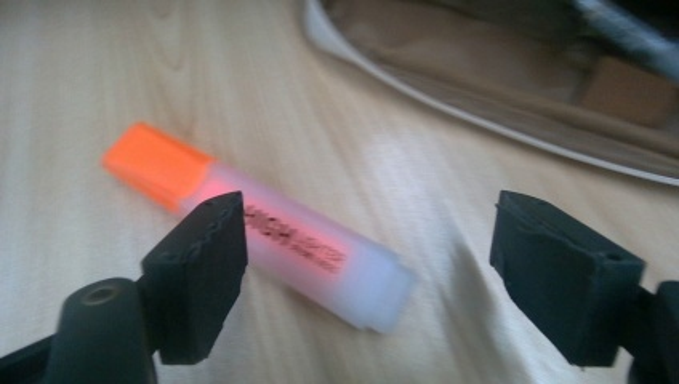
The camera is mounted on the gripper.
Ranking point column 216, row 183 and point column 36, row 125 by depth, the farther comes out as point column 36, row 125.
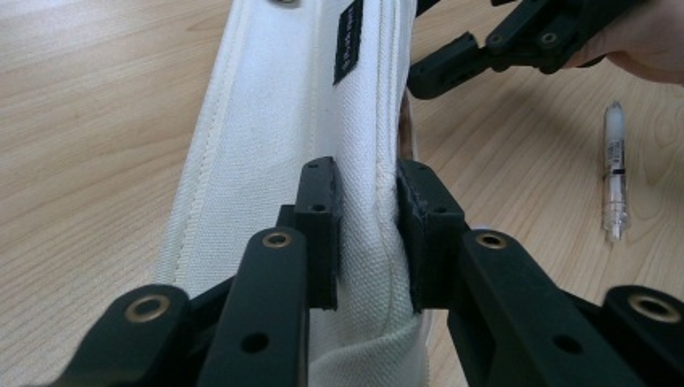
Ranking point column 344, row 268 and point column 563, row 271 by depth, the farther comes out as point column 563, row 271.
